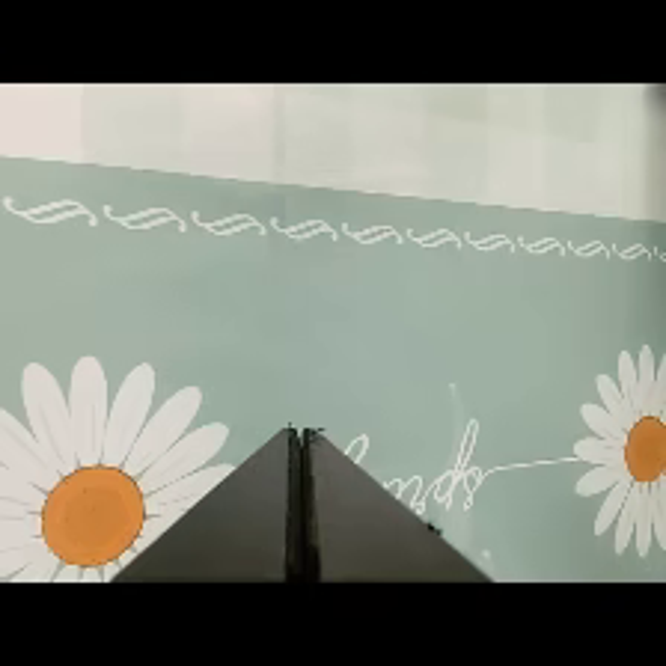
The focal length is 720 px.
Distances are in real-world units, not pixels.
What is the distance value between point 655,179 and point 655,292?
0.215 ft

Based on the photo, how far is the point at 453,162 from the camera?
13.65 inches

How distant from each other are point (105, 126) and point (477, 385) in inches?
8.17

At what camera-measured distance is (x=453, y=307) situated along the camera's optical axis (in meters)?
0.347

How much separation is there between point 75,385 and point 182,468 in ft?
0.175

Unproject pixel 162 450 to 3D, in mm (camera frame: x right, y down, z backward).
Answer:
(-58, 42, -280)

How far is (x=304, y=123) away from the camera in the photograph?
310 millimetres

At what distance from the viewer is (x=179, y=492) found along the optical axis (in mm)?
283

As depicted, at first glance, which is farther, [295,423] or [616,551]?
[616,551]

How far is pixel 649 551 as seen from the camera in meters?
0.413

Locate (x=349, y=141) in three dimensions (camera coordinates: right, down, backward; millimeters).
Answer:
(17, -91, -320)

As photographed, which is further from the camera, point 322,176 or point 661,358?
point 661,358

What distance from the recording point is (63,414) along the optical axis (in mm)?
263

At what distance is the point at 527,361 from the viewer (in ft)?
1.210

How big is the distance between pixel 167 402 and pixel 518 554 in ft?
0.663

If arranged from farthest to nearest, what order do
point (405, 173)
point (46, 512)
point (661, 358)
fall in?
point (661, 358)
point (405, 173)
point (46, 512)

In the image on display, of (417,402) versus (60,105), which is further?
(417,402)

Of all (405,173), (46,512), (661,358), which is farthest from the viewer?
(661,358)

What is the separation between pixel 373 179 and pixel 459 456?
0.139 metres

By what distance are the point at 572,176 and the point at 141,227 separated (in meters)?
0.237

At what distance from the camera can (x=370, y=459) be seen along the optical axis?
0.325 metres

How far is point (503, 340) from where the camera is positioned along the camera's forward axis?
1.186 ft

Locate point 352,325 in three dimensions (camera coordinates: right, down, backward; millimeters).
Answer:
(19, -9, -321)
